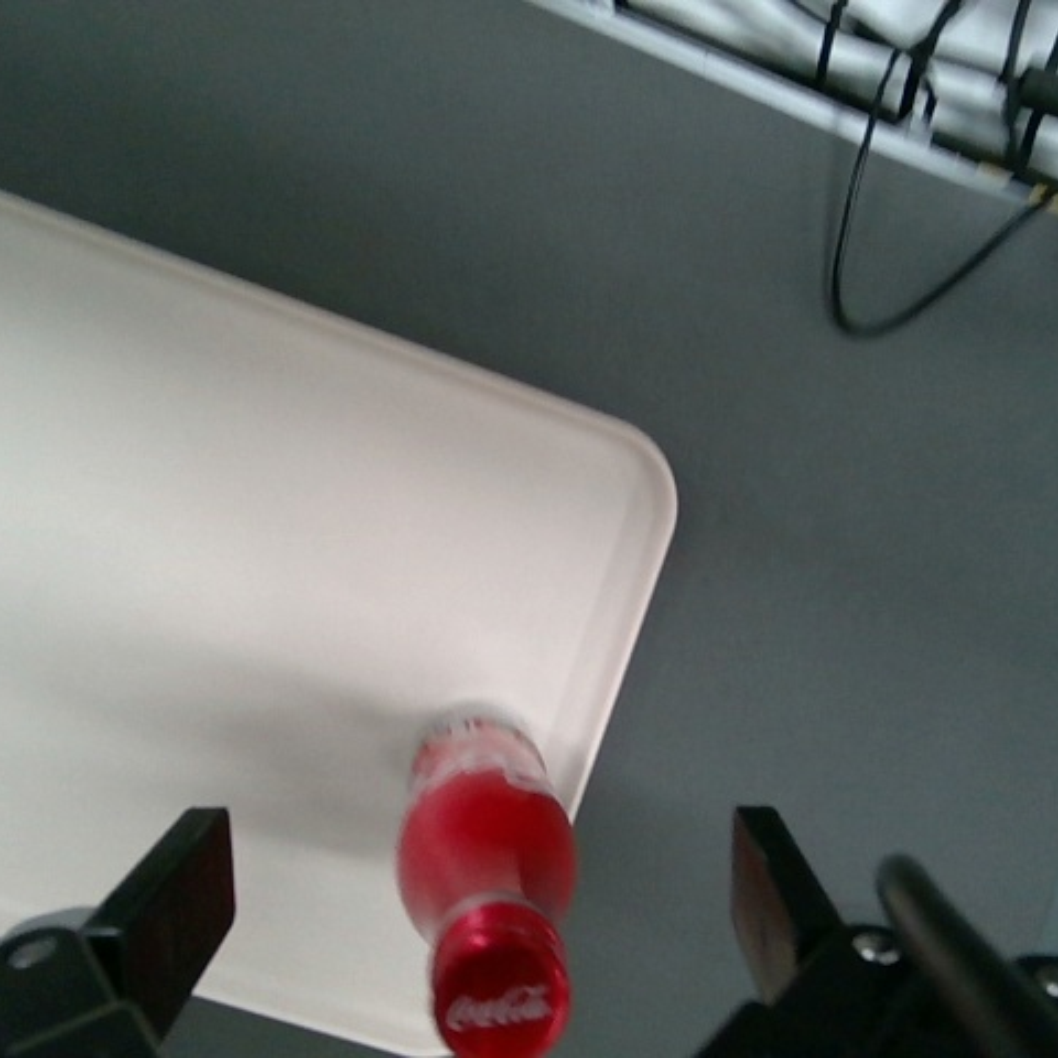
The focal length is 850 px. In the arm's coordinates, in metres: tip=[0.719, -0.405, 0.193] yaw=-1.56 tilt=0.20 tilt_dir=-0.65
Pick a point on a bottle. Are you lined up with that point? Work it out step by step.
Bottle: pixel (488, 838)
Spot straight below the gripper: (448, 676)
Offset right in the picture ≈ 0.006 m
Offset up in the picture ≈ -0.021 m
Picture right, in the arm's axes = (cos(yaw), sin(yaw)) = (cos(-1.56), sin(-1.56)) = (0.011, -1.000)
Picture up, in the arm's axes = (-sin(yaw), cos(yaw)) = (1.000, 0.011)
Move = offset right × picture right + offset up × picture up = 0.006 × (0.011, -1.000) + (-0.021) × (1.000, 0.011) = (-0.021, -0.006) m
Goal = tip + move = (0.719, -0.405) + (-0.021, -0.006) = (0.698, -0.411) m
Distance to move = √((-0.021)² + (-0.006)²) = 0.022 m
Lined up (within 0.02 m)? 0.022 ≥ 0.02, so no
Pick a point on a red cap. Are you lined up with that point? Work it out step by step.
Red cap: pixel (499, 959)
Spot straight below the gripper: (448, 676)
Offset right in the picture ≈ 0.005 m
Offset up in the picture ≈ -0.027 m
Picture right, in the arm's axes = (cos(yaw), sin(yaw)) = (cos(-1.56), sin(-1.56)) = (0.011, -1.000)
Picture up, in the arm's axes = (-sin(yaw), cos(yaw)) = (1.000, 0.011)
Move = offset right × picture right + offset up × picture up = 0.005 × (0.011, -1.000) + (-0.027) × (1.000, 0.011) = (-0.027, -0.005) m
Goal = tip + move = (0.719, -0.405) + (-0.027, -0.005) = (0.692, -0.410) m
Distance to move = √((-0.027)² + (-0.005)²) = 0.027 m
Lined up (within 0.02 m)? 0.027 ≥ 0.02, so no
